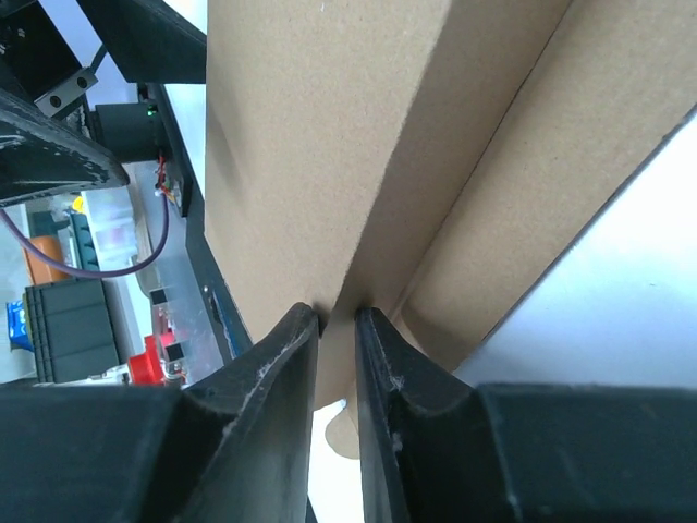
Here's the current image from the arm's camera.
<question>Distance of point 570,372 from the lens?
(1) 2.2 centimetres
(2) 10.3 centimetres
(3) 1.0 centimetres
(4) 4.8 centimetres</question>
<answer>2</answer>
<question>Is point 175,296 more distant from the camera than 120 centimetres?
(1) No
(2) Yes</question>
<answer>1</answer>
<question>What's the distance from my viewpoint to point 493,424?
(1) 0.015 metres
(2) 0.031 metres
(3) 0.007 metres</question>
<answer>2</answer>
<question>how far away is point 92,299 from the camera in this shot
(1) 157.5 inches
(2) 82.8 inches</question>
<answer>2</answer>
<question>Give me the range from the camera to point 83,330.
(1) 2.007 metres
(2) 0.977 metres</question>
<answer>1</answer>
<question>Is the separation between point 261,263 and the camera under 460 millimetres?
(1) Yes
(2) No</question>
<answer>1</answer>
